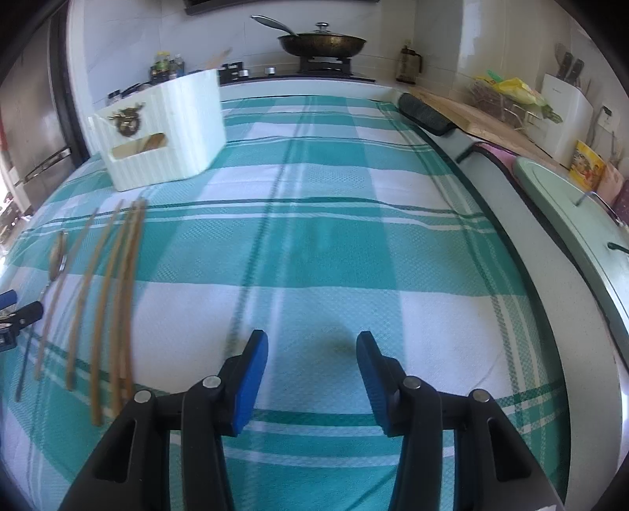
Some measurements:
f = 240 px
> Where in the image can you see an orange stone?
Not visible
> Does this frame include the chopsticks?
Yes
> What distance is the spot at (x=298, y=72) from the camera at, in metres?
0.619
